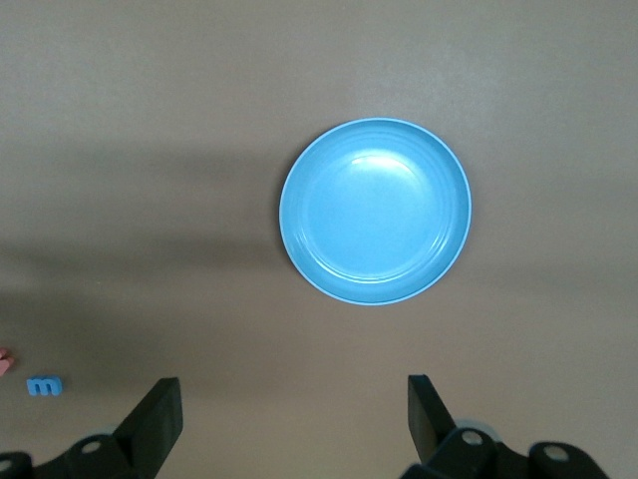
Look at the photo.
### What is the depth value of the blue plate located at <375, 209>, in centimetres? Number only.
41.4

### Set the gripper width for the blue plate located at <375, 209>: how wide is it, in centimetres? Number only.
19.7

